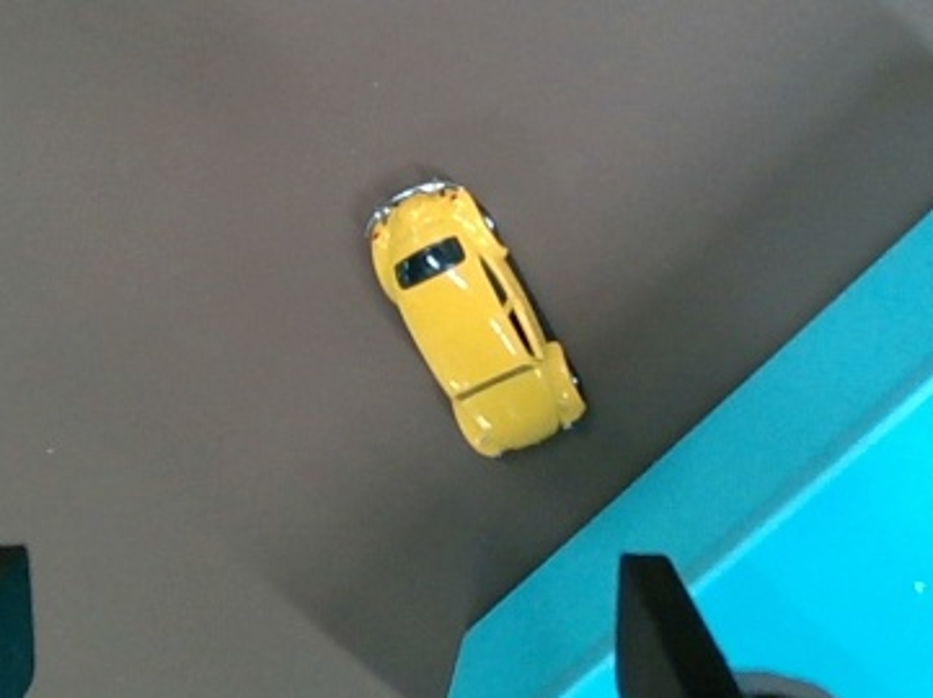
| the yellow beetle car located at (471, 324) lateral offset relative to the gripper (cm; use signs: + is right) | 3.8 |
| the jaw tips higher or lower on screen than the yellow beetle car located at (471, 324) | lower |
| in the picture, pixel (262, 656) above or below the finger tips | below |
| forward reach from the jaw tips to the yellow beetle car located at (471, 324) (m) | 0.192 |
